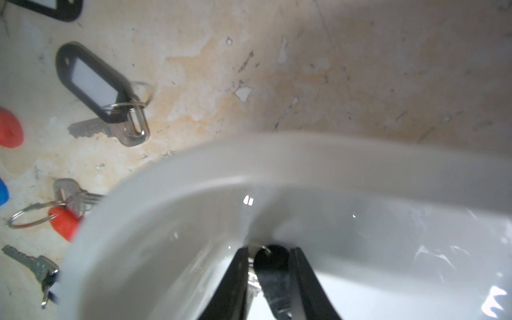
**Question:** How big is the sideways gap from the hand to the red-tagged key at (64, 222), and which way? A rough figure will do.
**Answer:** left 5 inches

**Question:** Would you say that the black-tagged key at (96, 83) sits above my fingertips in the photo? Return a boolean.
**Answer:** true

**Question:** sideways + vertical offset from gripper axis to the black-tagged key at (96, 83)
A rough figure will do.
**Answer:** left 3 inches / up 3 inches

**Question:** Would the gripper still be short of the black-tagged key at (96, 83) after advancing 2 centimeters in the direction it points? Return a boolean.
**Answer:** true

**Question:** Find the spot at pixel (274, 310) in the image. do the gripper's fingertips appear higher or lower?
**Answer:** higher

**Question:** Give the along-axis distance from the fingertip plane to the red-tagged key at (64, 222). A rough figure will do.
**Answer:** 1 inch

